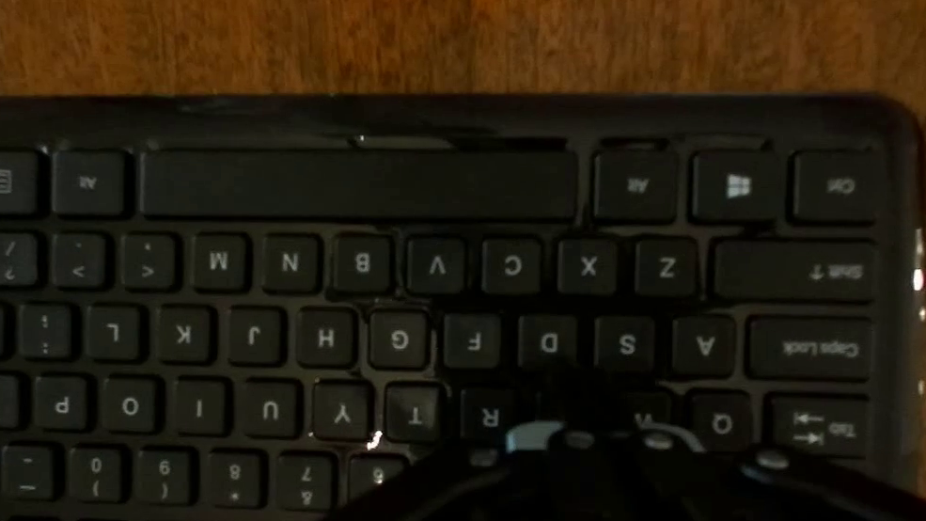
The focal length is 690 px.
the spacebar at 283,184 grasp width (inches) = 0.7
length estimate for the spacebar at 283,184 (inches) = 4.4
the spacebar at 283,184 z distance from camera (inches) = 6.9
